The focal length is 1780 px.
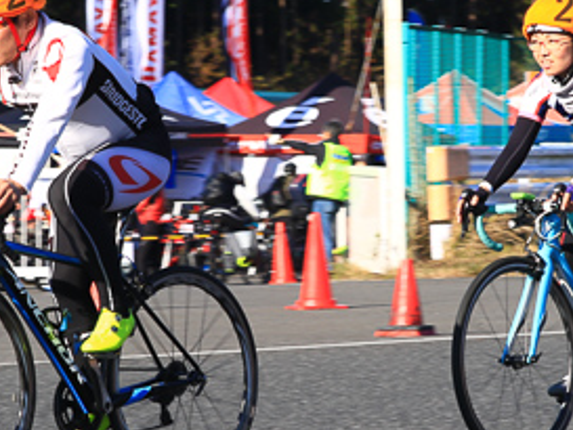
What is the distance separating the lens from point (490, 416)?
7100 millimetres

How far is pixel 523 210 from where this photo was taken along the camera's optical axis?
718 centimetres

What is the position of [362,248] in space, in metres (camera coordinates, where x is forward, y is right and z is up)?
(21.08, 0.90, -0.40)

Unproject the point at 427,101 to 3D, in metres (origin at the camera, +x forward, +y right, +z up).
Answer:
(20.32, 1.61, 1.30)

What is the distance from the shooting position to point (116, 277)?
21.2ft

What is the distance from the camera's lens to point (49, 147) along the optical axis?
20.3ft

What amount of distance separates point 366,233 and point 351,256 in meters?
0.41

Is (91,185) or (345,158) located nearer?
(91,185)

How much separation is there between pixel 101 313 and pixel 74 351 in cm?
17

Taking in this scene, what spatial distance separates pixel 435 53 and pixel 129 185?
14.1m

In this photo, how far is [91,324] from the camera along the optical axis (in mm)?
6484

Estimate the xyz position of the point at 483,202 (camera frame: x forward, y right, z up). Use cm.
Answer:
(744, 83, 5)

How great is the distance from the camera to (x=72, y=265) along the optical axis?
6.41 metres

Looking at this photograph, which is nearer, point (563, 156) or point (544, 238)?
point (544, 238)

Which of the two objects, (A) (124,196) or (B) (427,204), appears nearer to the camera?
(A) (124,196)

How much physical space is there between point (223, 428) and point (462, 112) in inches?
548

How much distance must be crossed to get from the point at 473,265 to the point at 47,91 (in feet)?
44.6

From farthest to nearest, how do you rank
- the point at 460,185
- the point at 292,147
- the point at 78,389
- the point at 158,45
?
the point at 158,45
the point at 292,147
the point at 460,185
the point at 78,389

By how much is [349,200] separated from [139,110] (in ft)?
48.6

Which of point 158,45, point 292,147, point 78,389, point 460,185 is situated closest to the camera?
point 78,389

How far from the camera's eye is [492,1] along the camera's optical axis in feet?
256

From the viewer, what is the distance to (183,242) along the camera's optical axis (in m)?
19.5

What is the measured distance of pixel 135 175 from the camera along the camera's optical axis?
6.57 metres
